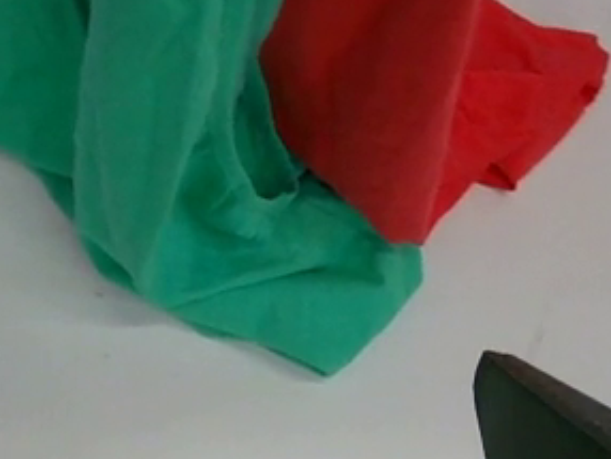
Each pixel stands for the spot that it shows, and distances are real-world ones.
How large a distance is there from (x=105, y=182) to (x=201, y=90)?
7.3 centimetres

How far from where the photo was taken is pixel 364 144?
350 mm

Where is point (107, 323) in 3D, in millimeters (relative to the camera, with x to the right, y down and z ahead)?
(-102, 48, 423)

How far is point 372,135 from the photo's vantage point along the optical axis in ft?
1.116

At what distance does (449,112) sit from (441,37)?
42 mm

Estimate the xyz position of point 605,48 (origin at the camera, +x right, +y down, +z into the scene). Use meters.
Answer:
(0.192, -0.116, 0.560)

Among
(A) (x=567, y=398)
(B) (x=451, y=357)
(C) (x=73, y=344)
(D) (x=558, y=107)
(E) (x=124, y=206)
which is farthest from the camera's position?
(D) (x=558, y=107)

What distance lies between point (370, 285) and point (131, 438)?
5.53 inches

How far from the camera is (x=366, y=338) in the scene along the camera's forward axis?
42.8 cm

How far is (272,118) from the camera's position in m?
0.401

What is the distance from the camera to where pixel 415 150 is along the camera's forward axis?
332 mm

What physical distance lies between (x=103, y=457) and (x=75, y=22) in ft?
0.787

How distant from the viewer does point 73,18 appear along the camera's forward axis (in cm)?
46.9

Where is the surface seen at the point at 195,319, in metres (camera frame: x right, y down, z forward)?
(-0.055, 0.045, 0.416)

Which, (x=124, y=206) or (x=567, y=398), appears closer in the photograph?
(x=567, y=398)

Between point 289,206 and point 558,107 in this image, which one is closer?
point 289,206

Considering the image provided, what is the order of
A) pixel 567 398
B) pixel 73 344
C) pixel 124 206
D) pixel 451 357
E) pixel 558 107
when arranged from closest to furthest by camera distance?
pixel 567 398 < pixel 124 206 < pixel 73 344 < pixel 451 357 < pixel 558 107

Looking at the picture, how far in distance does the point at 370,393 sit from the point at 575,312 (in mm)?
130

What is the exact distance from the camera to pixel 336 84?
1.109 ft

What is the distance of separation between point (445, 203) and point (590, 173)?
11.0cm

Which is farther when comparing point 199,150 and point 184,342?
point 184,342

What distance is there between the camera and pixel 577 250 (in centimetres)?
49.4

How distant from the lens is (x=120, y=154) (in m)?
0.312
